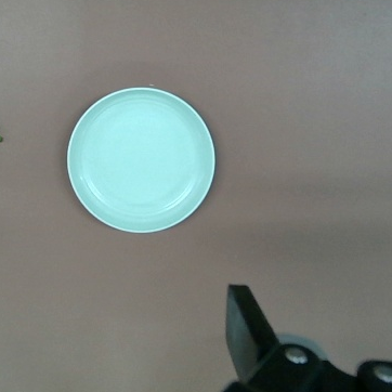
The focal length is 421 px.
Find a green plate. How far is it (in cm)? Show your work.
Pixel: (142, 159)
Edges: (67, 160), (215, 160)
Size in the image = 215 - 67 = 148 px
Actual size ~ 19.9 cm
Depth = focal length * actual size / size in the image = 421 * 19.9 / 148 = 56.6 cm
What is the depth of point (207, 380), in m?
0.631
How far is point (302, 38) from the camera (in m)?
0.561
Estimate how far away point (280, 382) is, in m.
0.095
